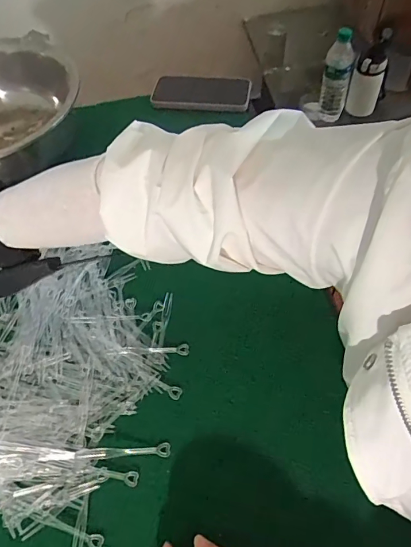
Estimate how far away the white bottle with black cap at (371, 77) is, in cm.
107.6
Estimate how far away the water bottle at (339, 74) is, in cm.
106.6
